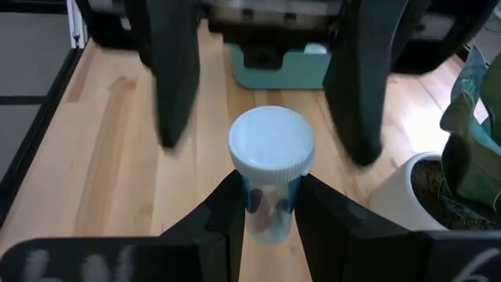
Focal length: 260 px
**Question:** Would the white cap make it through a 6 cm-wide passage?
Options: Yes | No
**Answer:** Yes

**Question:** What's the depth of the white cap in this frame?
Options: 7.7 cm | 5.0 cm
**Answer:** 7.7 cm

